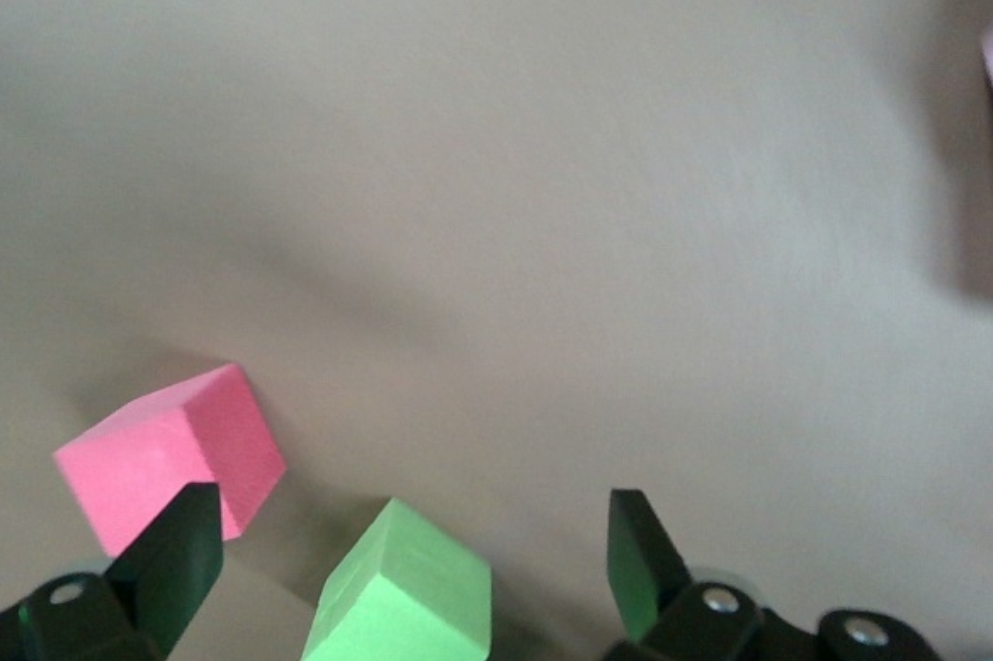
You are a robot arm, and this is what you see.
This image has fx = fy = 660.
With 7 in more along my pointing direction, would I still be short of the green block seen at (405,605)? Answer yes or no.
no
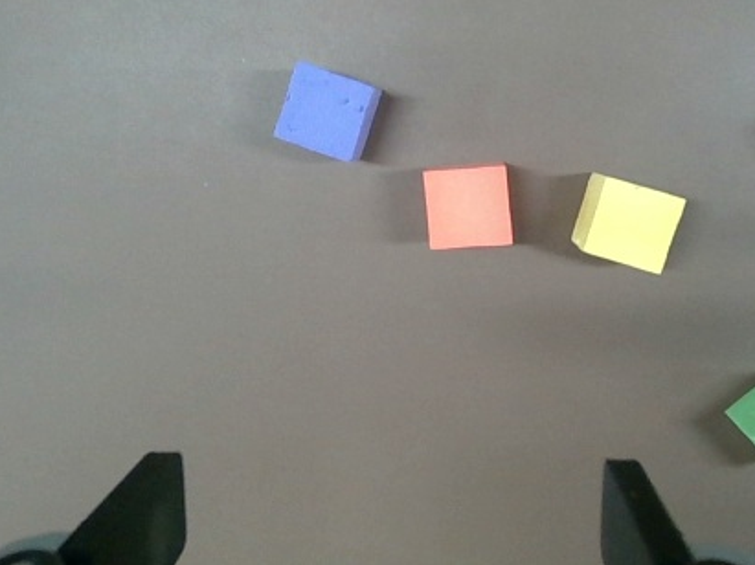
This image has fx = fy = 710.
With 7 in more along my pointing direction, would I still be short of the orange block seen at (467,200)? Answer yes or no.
yes
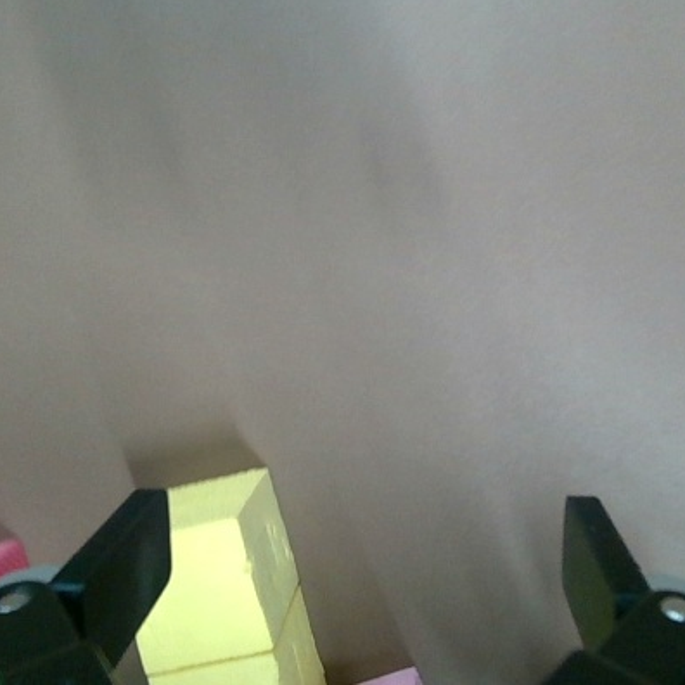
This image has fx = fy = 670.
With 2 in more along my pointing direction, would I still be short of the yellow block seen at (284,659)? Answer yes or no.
yes
